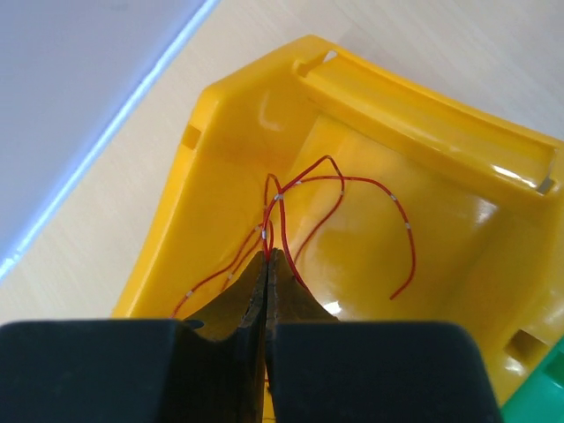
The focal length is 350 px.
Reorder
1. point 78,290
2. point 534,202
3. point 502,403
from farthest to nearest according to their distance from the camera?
1. point 78,290
2. point 534,202
3. point 502,403

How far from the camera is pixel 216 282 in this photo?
6.64 inches

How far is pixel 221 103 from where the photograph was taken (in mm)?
115

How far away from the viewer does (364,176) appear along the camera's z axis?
0.172 metres

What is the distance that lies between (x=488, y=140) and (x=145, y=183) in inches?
7.72

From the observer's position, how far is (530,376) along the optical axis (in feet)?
0.279

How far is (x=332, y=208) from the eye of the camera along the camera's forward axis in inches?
7.05

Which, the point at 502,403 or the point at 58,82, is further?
the point at 58,82

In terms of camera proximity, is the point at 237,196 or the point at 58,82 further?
the point at 58,82

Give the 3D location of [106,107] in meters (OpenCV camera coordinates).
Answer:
(-0.116, -0.069, 0.229)

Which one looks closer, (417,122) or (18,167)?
(417,122)

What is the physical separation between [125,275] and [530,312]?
0.756 ft

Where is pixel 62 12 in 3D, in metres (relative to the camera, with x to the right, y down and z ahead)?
(-0.105, -0.095, 0.166)

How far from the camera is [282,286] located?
10.1 cm

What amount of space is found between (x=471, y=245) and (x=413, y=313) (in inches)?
1.64

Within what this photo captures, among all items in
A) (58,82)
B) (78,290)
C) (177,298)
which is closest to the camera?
(177,298)

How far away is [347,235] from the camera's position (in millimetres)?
176

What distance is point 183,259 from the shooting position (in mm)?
137

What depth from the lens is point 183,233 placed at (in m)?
0.130

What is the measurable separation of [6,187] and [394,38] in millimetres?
257

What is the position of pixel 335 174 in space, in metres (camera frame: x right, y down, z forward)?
(0.027, -0.019, 0.178)

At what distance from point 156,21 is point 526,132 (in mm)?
195

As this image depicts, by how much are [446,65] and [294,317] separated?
13.9cm
